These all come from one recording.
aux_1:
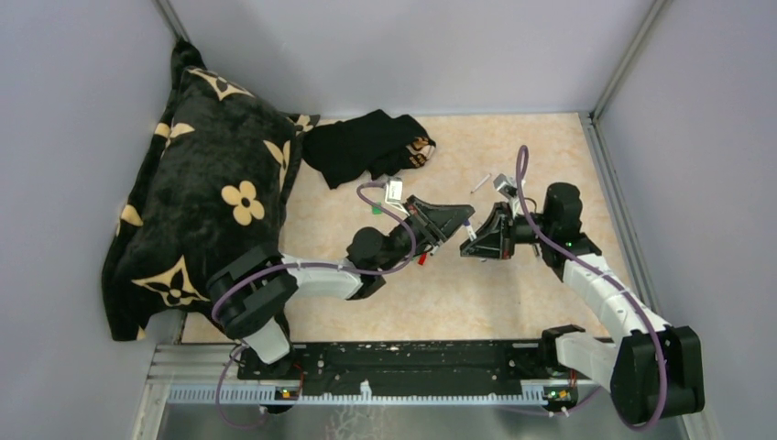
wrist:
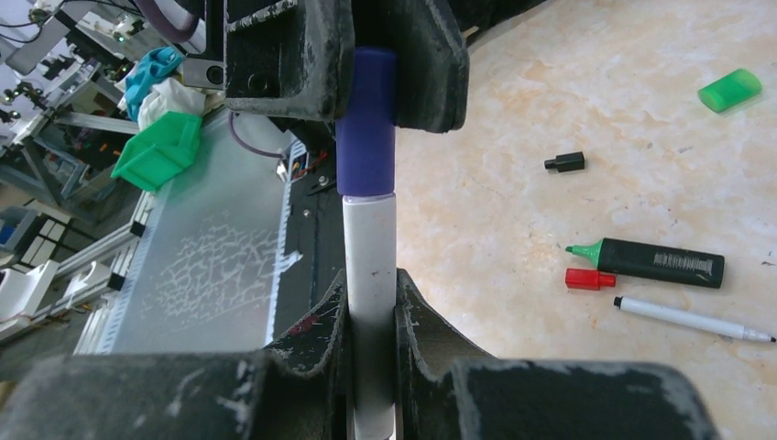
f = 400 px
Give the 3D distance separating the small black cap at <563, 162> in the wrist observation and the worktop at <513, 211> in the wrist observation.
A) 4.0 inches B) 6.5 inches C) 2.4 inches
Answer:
C
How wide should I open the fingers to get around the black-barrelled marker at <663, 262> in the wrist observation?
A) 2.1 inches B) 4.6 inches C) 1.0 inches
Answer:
C
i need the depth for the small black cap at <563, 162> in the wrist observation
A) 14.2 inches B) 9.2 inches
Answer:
A
